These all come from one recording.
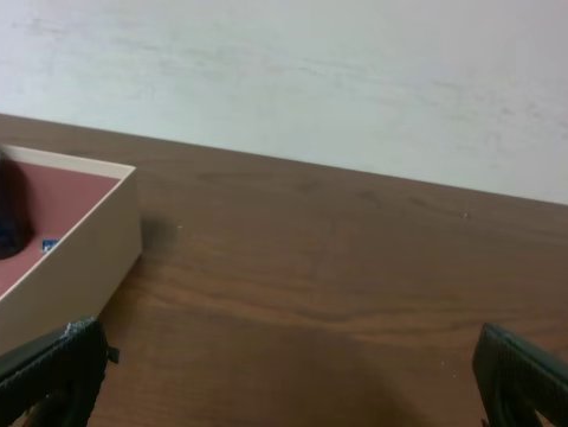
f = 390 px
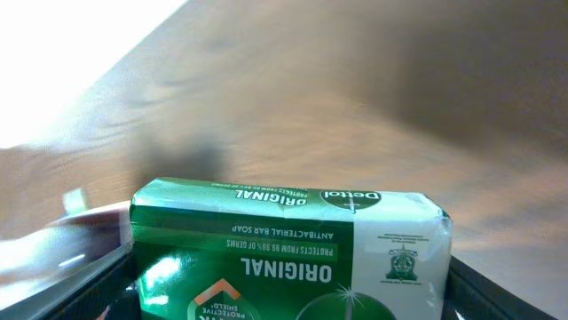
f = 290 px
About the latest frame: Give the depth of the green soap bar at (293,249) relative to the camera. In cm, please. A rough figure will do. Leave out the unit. 7
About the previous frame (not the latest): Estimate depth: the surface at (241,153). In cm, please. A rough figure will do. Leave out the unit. 62
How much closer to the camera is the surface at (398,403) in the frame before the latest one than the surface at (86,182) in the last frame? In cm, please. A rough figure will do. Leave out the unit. 26
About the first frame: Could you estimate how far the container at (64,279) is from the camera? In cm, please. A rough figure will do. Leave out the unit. 25
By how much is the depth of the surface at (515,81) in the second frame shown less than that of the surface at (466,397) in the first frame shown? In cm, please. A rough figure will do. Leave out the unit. 12
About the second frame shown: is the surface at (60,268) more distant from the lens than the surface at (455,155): yes
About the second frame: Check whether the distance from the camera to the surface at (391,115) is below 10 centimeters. no
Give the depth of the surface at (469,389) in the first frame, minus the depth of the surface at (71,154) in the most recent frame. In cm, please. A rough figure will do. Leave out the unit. -30
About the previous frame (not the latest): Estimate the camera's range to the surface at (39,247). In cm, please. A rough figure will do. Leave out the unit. 36
